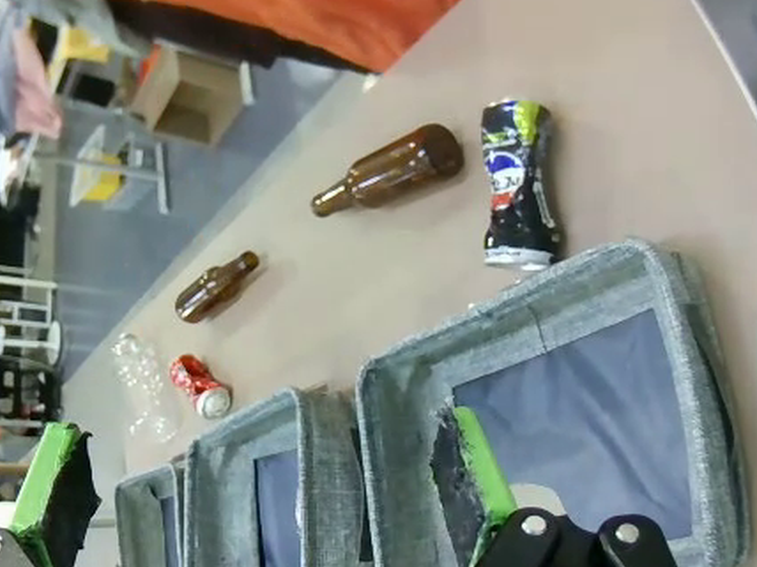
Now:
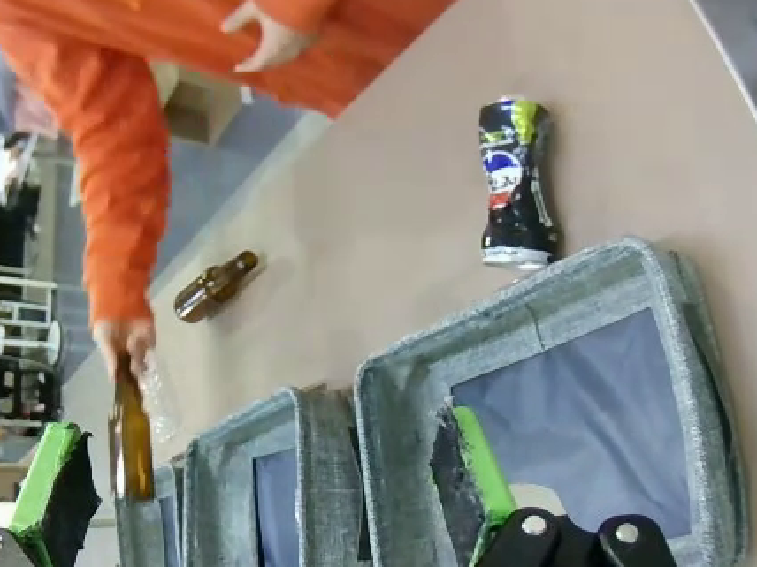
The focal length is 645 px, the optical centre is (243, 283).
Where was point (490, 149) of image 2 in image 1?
[493, 150]
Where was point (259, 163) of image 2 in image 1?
[260, 164]
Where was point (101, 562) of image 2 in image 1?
[101, 562]
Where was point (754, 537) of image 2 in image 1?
[755, 539]
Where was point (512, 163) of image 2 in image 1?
[514, 164]
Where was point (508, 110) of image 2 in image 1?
[510, 111]
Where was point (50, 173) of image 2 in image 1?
[51, 173]
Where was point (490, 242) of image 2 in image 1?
[493, 243]
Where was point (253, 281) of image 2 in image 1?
[255, 282]
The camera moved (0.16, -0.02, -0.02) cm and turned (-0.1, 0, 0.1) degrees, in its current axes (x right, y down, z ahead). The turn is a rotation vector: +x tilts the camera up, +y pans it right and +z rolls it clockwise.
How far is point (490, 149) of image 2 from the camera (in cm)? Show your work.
Match in image 1: (493, 150)
Lens distortion: too large to triangulate
Depth ≈ 47.8 cm
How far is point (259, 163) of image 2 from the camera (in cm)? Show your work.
Match in image 1: (260, 164)
Lens distortion: small
Without the rotation = (260, 164) rotated by (0.1, 0, -0.1) degrees = (260, 163)
Disparity in x = 260 − 259 = 1 px, too small to triangulate
Depth ≈ 263.1 cm
